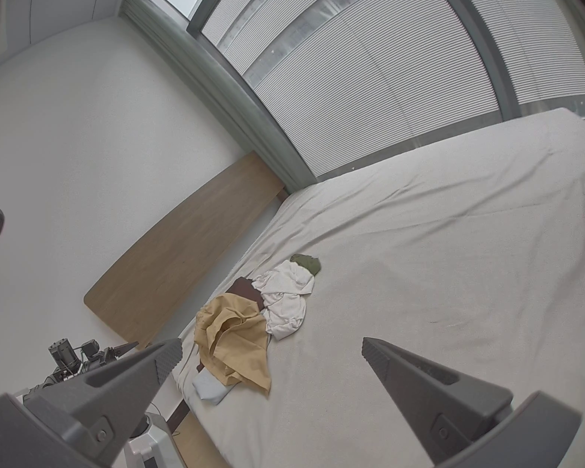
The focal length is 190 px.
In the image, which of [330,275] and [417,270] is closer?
[417,270]

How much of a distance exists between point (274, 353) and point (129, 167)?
119.4cm

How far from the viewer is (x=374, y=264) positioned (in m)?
0.520

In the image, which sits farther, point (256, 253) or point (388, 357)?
point (256, 253)

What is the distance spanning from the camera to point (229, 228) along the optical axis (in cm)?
117.3

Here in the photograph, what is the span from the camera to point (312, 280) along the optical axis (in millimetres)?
614

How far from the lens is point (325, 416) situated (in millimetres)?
275

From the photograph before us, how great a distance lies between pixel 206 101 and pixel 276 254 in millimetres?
1320

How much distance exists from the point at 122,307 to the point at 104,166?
772mm

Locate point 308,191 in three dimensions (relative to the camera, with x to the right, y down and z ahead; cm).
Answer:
(11.5, -30.6, 138.9)

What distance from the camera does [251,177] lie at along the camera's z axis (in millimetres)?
1373

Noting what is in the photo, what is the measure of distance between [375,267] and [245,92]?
1.428 metres

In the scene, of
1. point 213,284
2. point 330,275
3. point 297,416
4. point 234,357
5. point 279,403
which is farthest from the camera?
point 213,284

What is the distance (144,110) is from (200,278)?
3.861 ft

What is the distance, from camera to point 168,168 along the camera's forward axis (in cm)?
102.3

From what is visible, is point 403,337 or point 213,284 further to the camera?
point 213,284

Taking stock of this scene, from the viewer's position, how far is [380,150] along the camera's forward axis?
45.29 inches

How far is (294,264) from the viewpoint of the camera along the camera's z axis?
696 millimetres

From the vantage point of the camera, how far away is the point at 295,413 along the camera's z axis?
0.999 feet

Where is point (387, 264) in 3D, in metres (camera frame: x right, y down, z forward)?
(0.256, 0.078, 0.493)

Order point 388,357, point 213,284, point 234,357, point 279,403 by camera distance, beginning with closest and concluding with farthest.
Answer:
point 388,357
point 279,403
point 234,357
point 213,284

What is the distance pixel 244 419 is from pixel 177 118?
64.40 inches

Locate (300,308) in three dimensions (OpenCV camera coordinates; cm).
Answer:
(2.5, 21.4, 53.3)
